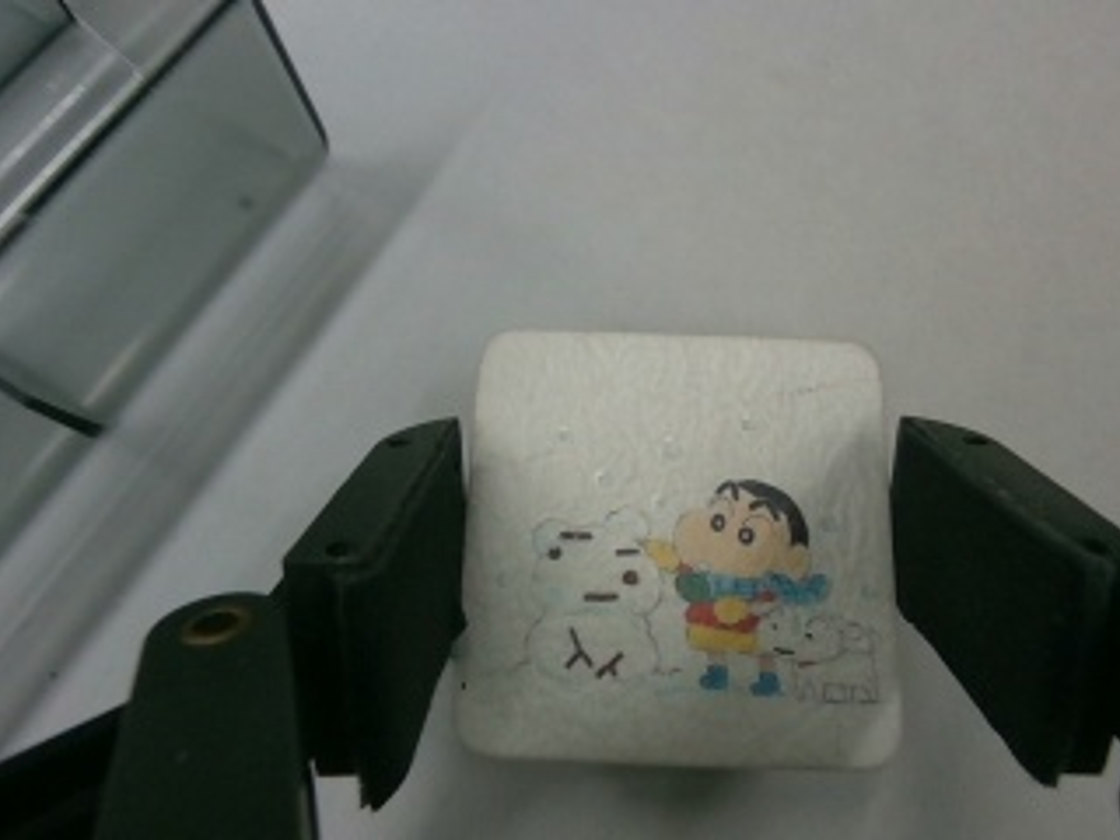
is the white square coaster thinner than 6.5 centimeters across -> Yes
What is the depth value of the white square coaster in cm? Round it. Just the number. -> 9
